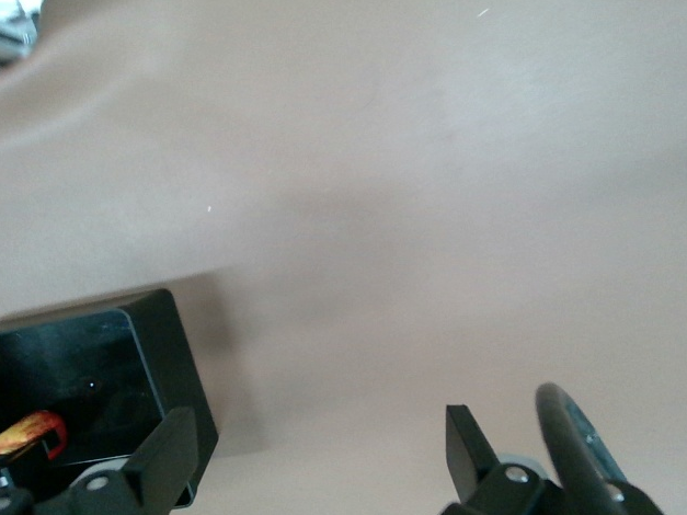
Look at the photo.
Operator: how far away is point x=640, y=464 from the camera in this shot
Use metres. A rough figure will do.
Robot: 0.51 metres or so.
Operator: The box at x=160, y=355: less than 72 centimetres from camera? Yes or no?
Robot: yes
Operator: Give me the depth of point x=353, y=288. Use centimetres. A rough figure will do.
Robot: About 50 centimetres from the camera.
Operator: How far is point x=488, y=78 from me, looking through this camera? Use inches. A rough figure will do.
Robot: I'd say 17 inches.
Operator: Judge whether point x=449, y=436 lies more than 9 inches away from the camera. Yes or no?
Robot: no
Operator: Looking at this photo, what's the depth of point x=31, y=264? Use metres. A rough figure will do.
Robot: 0.54 metres or so.
